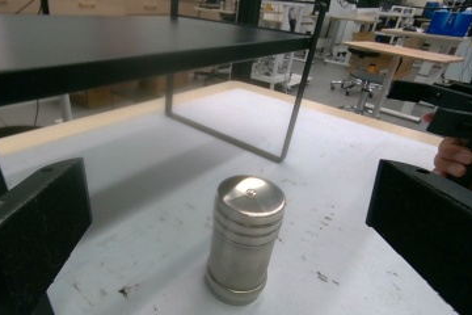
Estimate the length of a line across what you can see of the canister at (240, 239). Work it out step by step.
Actual span ≈ 3.5 cm
Opposite edges: (213, 235), (272, 245)
Span in pixels = √((272 − 213)² + (245 − 235)²) = 60 px
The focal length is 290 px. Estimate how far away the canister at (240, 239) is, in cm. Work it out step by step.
Depth = focal length × actual span ÷ span in pixels = 290 × 3.5 ÷ 60 = 16.9 cm
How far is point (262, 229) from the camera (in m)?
0.155
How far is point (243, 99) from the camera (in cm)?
57.8
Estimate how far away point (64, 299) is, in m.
0.184
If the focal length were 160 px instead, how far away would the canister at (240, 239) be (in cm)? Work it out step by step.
Depth = focal length × actual span ÷ span in pixels = 160 × 3.5 ÷ 60 = 9.3 cm
